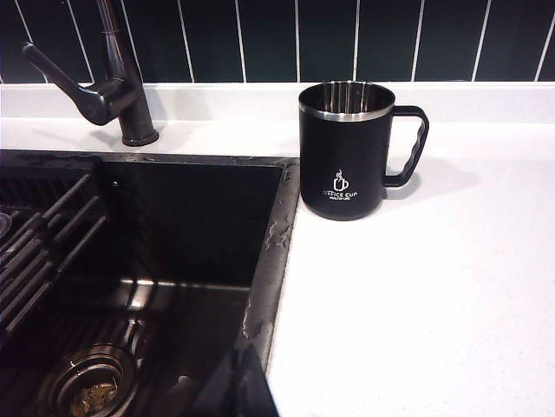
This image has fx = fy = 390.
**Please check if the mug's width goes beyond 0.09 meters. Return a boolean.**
True

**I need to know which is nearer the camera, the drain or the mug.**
I'd say the mug.

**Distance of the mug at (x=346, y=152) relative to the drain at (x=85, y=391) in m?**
My estimate is 0.433 meters.

